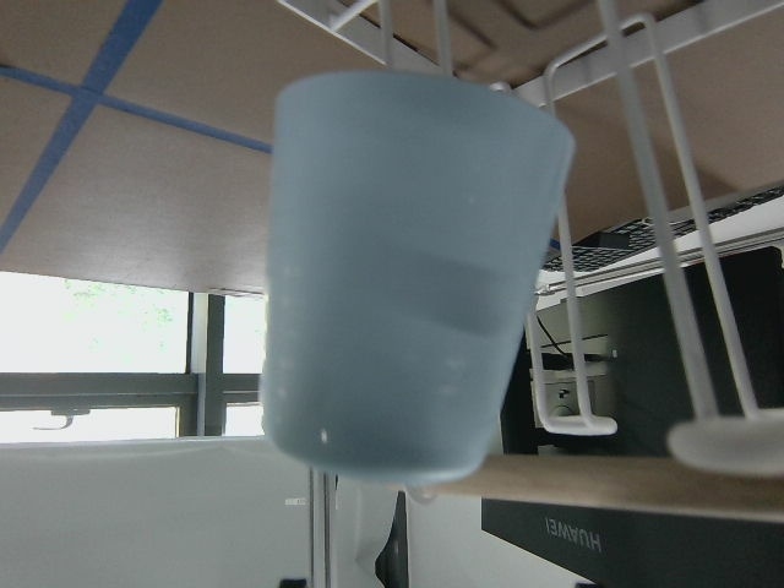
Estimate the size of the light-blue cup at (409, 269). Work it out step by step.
Actual size ≈ 8.1 cm
Opposite edges: (387, 481), (430, 76)
Apparent size = sqrt((430 - 387)^2 + (481 - 76)^2) = 407 px
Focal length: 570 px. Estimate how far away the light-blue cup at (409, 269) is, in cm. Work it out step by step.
Distance from the camera = focal length * actual size / apparent size = 570 * 8.1 / 407 = 11.3 cm
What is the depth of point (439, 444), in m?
0.119
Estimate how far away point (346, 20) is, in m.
0.199
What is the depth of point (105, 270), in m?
0.571
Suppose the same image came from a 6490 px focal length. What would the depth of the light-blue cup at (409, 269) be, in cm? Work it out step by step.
Distance from the camera = focal length * actual size / apparent size = 6490 * 8.1 / 407 = 129.2 cm
